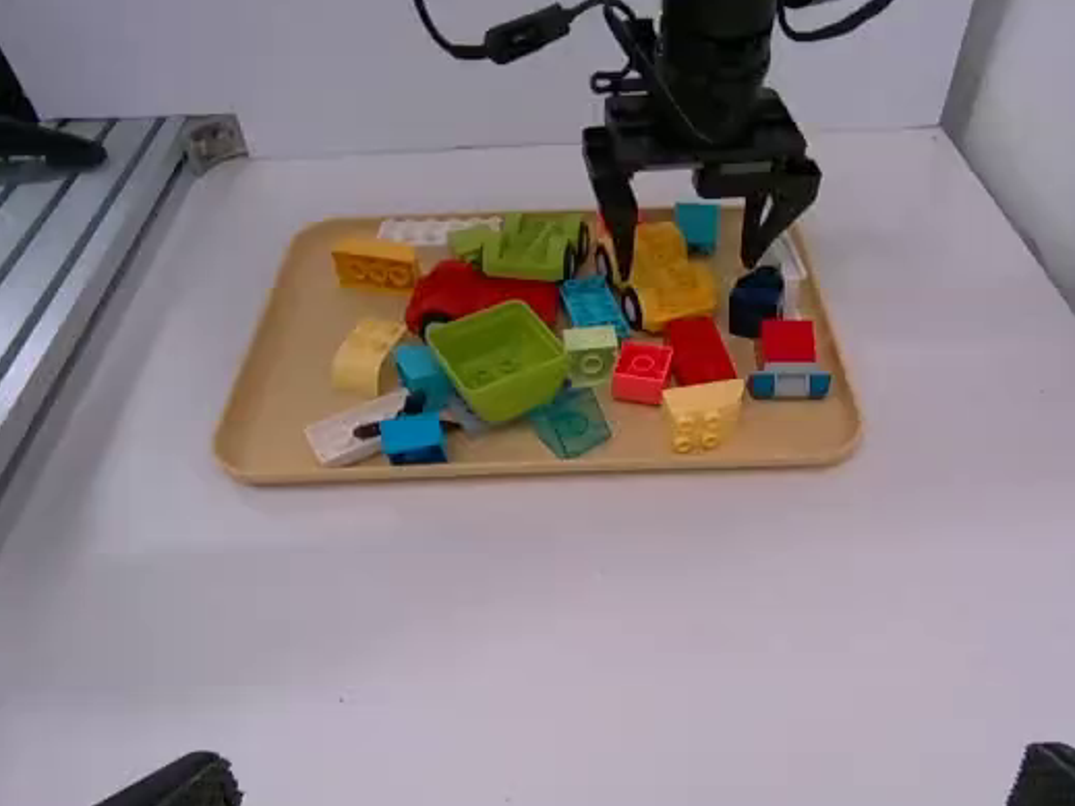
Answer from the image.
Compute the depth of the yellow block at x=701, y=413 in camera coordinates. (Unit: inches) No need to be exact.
around 18 in
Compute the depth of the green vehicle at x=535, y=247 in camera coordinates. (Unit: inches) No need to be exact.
around 22 in
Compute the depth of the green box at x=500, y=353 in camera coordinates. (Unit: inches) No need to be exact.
around 19 in
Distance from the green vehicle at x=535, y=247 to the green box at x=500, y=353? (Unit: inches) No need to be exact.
around 4 in
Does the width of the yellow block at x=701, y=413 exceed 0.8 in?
yep
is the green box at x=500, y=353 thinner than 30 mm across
nope
